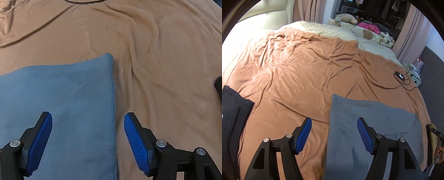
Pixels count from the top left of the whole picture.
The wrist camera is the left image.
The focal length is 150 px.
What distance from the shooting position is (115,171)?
0.194 m

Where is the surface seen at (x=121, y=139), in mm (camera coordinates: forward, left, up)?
(222, -18, -76)

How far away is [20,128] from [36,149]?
0.220m

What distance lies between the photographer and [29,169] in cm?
5.8

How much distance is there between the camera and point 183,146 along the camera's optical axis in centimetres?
21.3

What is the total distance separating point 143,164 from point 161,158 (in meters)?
0.010

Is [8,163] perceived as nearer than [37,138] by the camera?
Yes

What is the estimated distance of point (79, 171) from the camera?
19.5 cm

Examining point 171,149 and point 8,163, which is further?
point 171,149

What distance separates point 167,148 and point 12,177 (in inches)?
3.07

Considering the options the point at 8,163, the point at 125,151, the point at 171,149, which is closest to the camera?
the point at 8,163

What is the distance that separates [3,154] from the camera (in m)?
0.057

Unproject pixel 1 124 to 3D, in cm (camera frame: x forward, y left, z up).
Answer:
(25.1, 22.8, -8.1)

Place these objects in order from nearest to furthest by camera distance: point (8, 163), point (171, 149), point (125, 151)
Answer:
point (8, 163)
point (171, 149)
point (125, 151)

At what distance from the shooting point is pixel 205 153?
6.9cm

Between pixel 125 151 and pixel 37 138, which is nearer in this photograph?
pixel 37 138

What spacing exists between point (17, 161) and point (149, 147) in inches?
2.70

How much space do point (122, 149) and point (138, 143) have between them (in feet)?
0.466

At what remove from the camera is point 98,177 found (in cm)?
18.8

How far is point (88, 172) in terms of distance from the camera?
0.633 feet

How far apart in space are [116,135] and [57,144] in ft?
0.310

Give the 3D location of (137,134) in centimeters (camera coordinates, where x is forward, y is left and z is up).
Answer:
(8.9, -1.6, -2.7)

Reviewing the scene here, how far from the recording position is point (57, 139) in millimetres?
227
